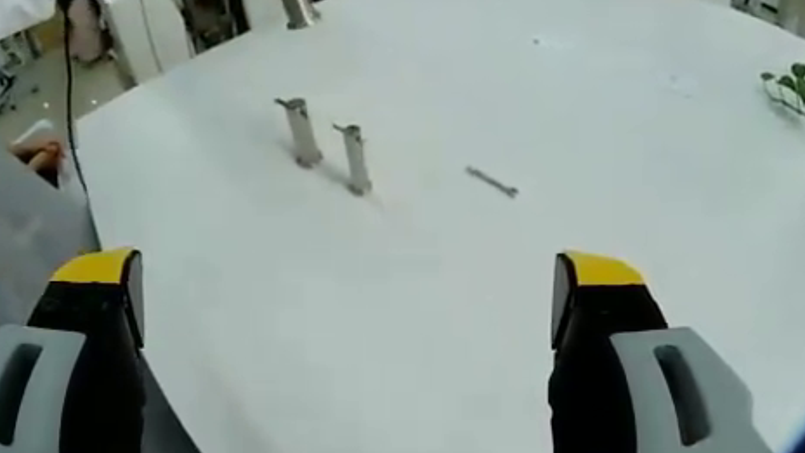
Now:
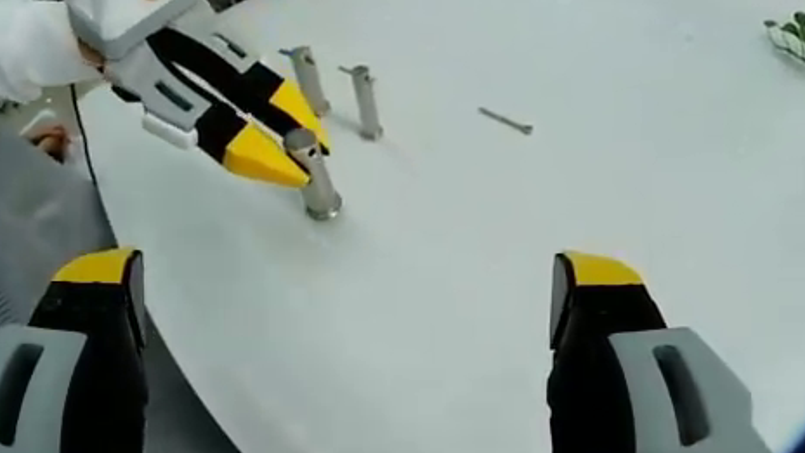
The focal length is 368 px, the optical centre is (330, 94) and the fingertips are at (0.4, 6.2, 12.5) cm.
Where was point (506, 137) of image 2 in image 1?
[492, 199]
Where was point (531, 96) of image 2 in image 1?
[520, 155]
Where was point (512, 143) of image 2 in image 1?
[498, 205]
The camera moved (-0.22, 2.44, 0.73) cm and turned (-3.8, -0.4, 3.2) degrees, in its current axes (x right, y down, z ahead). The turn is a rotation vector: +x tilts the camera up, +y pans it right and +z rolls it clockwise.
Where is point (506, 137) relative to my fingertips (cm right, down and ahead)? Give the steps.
Match in image 1: (492, 199)
Lens distortion: too large to triangulate
Depth ≈ 26.4 cm
Right of the camera ≈ 13.8 cm
Down from the camera ≈ 3.4 cm
From the fingertips = (right, down, depth) - fingertips = (13.8, 3.4, 26.4) - (0.4, 6.2, 12.5) = (13.4, -2.8, 13.9) cm
Would the fingertips close on that exact spot? no
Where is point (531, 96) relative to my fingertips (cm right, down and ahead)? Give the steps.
Match in image 1: (520, 155)
Lens distortion: too large to triangulate
Depth ≈ 29.5 cm
Right of the camera ≈ 18.1 cm
Down from the camera ≈ 0.2 cm
From the fingertips = (right, down, depth) - fingertips = (18.1, 0.2, 29.5) - (0.4, 6.2, 12.5) = (17.7, -6.0, 17.0) cm
Would the fingertips close on that exact spot? no
